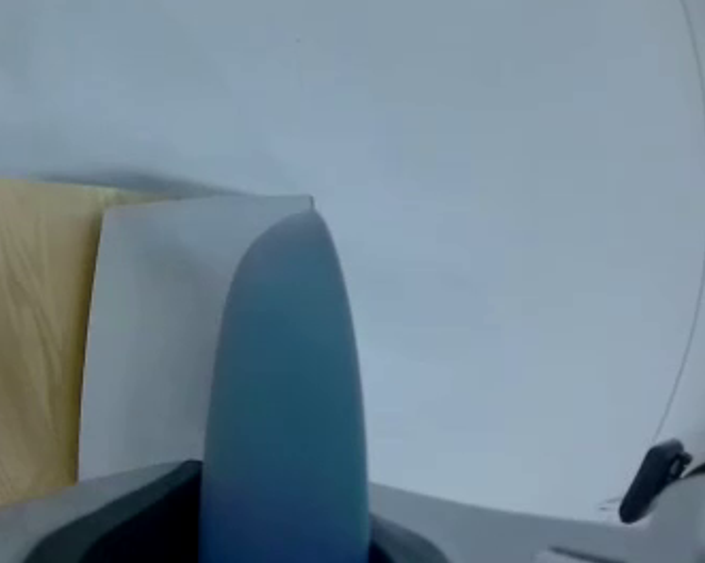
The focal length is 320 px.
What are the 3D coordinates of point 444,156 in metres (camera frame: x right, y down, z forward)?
(0.181, -0.234, 0.624)

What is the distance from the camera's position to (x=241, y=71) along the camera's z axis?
21.03 inches

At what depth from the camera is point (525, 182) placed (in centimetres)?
65.5

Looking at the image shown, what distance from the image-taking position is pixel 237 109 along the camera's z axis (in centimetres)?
54.8

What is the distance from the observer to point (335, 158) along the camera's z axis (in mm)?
597

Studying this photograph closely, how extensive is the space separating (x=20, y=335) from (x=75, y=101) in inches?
24.75

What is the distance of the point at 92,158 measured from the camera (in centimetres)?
51.5

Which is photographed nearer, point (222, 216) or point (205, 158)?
point (222, 216)

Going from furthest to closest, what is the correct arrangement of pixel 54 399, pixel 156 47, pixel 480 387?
1. pixel 480 387
2. pixel 156 47
3. pixel 54 399

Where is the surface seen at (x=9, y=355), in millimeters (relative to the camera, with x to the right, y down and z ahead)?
(-278, 60, 161)

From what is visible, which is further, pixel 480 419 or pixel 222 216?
pixel 480 419

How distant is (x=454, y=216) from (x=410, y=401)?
0.40 meters

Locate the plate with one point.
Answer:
[286, 389]

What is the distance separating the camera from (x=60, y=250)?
23.3 centimetres

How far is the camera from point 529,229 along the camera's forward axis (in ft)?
2.21

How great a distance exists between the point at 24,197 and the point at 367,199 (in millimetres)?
542

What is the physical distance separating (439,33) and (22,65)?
3.125ft

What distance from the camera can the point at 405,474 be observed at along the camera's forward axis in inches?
30.14
